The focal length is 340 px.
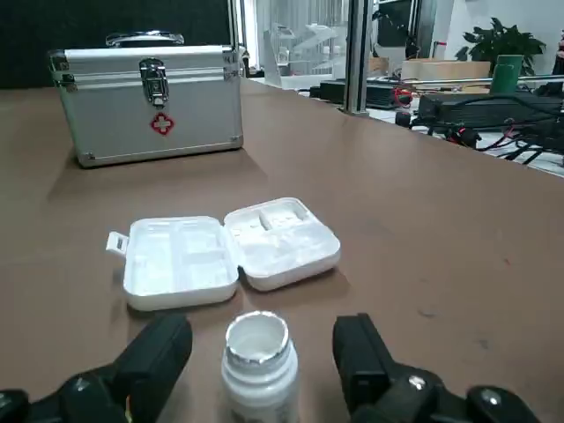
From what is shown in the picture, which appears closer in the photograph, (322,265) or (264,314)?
(264,314)

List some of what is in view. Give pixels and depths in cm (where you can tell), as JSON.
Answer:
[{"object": "small bottle", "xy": [256, 352]}, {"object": "metal frame post", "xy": [357, 53], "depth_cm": 75.6}]

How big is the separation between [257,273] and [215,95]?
14.32 inches

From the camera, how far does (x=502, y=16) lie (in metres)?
3.41

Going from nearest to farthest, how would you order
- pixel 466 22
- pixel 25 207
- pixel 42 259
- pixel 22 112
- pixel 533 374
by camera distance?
pixel 533 374 < pixel 42 259 < pixel 25 207 < pixel 22 112 < pixel 466 22

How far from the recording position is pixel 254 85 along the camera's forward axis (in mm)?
1434

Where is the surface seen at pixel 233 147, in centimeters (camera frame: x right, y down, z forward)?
(-8.5, -11.1, 56.1)

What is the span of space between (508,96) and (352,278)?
1.644 ft

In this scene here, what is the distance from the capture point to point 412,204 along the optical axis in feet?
1.21

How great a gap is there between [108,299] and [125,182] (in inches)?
9.65

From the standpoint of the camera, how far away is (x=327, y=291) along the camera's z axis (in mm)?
245

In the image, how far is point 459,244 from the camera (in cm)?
29.7

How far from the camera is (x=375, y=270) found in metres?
0.27

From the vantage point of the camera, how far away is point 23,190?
0.43m

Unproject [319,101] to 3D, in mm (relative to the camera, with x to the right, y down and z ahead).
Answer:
(100, -327, 981)

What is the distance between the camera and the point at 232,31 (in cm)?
170.1

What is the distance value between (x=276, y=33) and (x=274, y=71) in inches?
7.25

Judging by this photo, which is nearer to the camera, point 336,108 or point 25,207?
point 25,207
